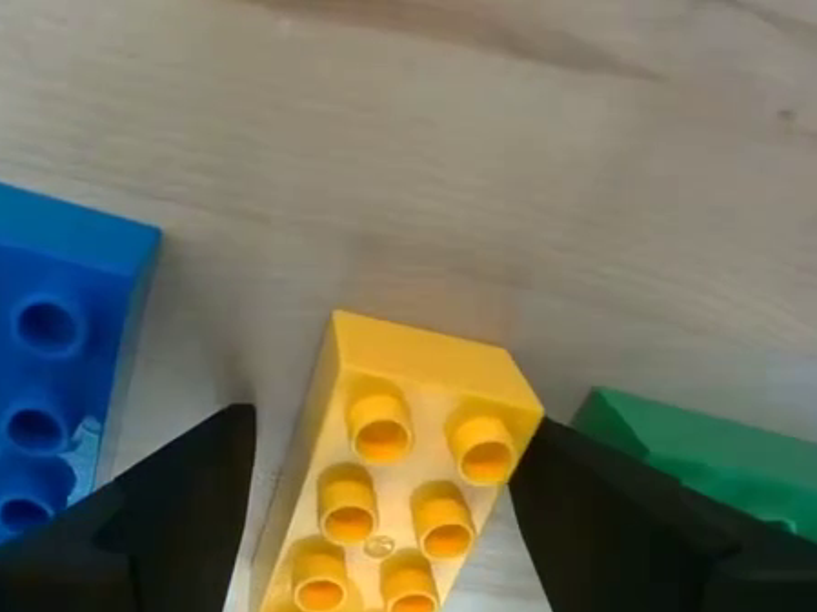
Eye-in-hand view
If this photo were flipped left to right, would the blue brick seen at 8,272 appear to the right or left of the yellow block seen at 424,412?
Right.
Which direction, left or right, do you sweep the blue brick seen at 8,272 to get it closer to the gripper, as the camera sees it?
Right.
If the picture loses rows of pixels from its top, does the blue brick seen at 8,272 outlast the yellow block seen at 424,412?
No.
